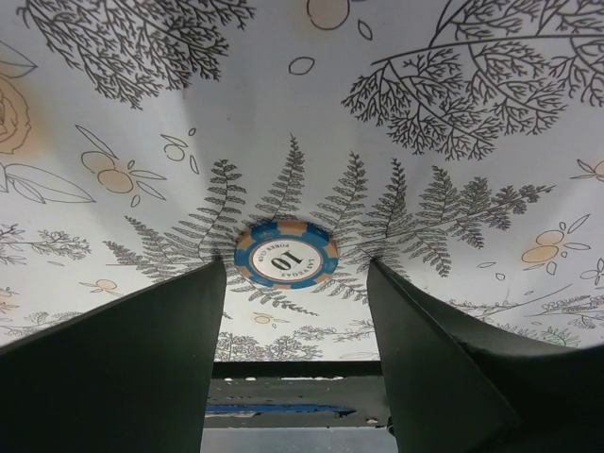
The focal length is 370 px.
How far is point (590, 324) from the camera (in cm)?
18.5
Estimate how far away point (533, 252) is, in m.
0.141
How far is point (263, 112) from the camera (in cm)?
9.7
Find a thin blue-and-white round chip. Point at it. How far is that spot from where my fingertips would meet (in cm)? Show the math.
Where the fingertips would meet: at (295, 271), depth ≈ 14.9 cm
Thin blue-and-white round chip: at (286, 254), depth ≈ 14.0 cm
Forward = object depth − fingertip depth = 14.0 − 14.9 = -0.9 cm
Right of the fingertips ≈ -0.3 cm
Down from the fingertips ≈ -0.8 cm
Distance = √(forward² + right² + down²) = √((-0.9)² + (-0.3)² + (-0.8)²) = 1.2 cm
